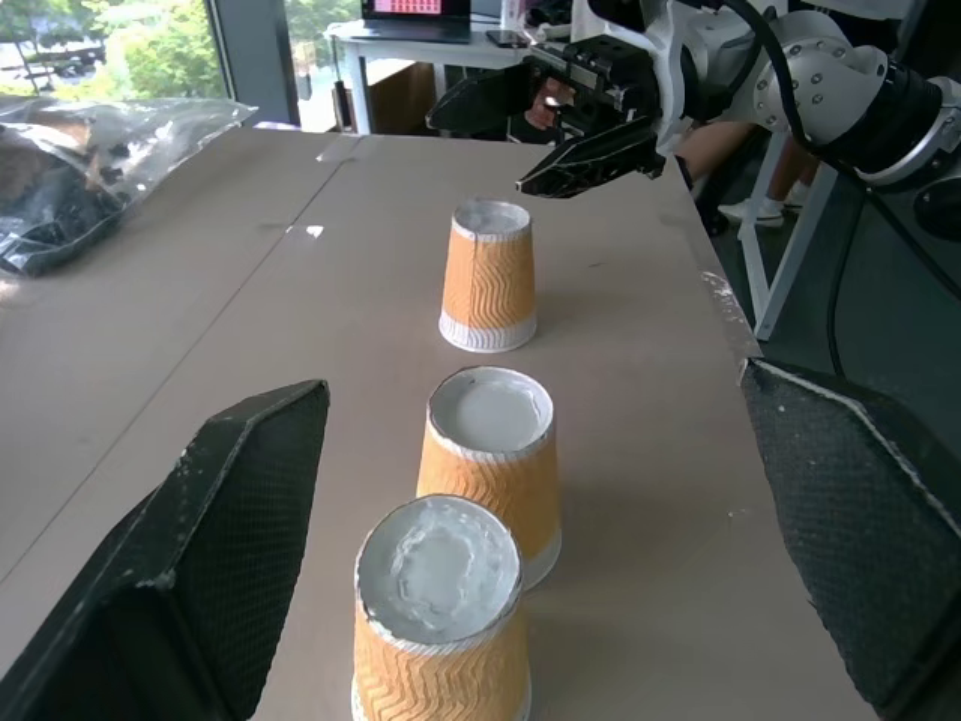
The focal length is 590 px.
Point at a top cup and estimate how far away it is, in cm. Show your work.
Position in the image: (488, 316)
Edge pixels: (487, 200), (487, 352)
Size in pixels = 352 - 200 = 152 px
Physical size: about 10.1 cm
Depth = focal length * physical size / size in pixels = 590 * 10.1 / 152 = 39.2 cm
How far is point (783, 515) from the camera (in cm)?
8.7
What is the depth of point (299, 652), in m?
0.240
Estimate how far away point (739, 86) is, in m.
0.306
